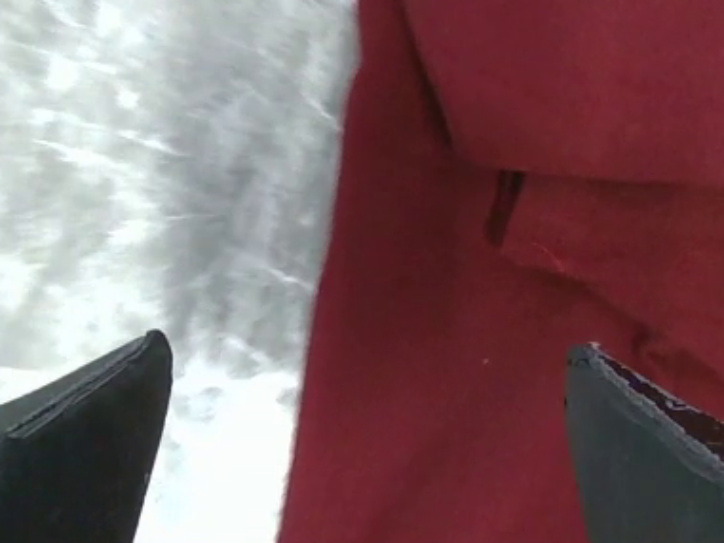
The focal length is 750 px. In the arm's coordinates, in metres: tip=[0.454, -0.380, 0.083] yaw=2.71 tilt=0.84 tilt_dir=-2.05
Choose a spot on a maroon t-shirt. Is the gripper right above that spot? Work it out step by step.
Maroon t-shirt: at (677, 111)
Spot straight below the gripper: (364, 325)
Error right in the picture ~ 0.087 m
Error up in the picture ~ 0.061 m
Picture right, in the arm's axes = (cos(yaw), sin(yaw)) = (cos(2.71), sin(2.71)) = (-0.908, 0.418)
Picture up, in the arm's axes = (-sin(yaw), cos(yaw)) = (-0.418, -0.908)
Move = error right * picture right + error up * picture up = 0.087 * (-0.908, 0.418) + 0.061 * (-0.418, -0.908) = (-0.104, -0.019) m
Target = tip + move = (0.454, -0.380) + (-0.104, -0.019) = (0.350, -0.399) m
Distance to move = sqrt((-0.104)**2 + (-0.019)**2) = 0.106 m
Lined up (within 0.02 m)? 0.106 >= 0.02, so no
